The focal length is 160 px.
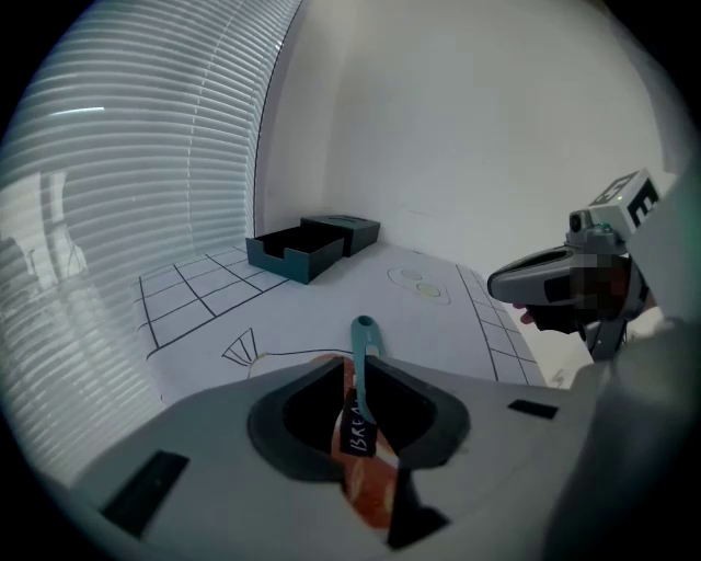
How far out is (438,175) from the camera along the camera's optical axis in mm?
429

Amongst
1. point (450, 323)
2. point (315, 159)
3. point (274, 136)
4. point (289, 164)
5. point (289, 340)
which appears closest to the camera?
point (289, 340)

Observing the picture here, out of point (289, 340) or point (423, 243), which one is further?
point (423, 243)

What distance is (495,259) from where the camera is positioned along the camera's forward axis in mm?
437

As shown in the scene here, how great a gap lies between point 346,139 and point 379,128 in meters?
0.121

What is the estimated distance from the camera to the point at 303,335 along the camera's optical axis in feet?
0.499

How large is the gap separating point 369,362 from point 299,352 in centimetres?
6.9

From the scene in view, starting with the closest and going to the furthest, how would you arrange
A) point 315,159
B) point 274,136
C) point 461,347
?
point 461,347
point 274,136
point 315,159

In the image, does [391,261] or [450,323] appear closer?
[450,323]

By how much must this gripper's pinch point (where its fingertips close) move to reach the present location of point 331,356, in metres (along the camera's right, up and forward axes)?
(-0.026, -0.014, 0.025)

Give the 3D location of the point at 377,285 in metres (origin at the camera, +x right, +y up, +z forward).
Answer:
(0.042, -0.010, 0.274)

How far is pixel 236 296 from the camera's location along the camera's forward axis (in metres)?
0.181

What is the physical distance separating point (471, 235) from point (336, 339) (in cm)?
52.8

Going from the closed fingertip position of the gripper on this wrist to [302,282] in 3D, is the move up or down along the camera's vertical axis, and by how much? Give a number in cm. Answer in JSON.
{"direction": "up", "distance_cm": 4.9}

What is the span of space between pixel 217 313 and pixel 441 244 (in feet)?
1.897

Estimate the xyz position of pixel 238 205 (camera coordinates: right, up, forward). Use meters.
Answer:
(-0.284, 0.184, 0.343)

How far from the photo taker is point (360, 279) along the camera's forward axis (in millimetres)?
282

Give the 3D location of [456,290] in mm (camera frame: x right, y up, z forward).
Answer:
(213, -24, 308)

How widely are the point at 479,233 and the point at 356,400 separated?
56.6 centimetres

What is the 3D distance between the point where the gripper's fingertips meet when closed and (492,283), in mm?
132

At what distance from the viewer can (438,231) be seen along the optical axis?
486 millimetres

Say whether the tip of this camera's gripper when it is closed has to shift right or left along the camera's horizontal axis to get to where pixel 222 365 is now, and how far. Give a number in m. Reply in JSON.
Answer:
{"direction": "left", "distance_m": 0.111}

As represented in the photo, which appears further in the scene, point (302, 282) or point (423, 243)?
point (423, 243)

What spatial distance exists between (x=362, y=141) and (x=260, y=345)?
639mm

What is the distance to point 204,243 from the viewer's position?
29.5 centimetres

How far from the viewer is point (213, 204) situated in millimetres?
286

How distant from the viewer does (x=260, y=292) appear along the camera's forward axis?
0.200 metres
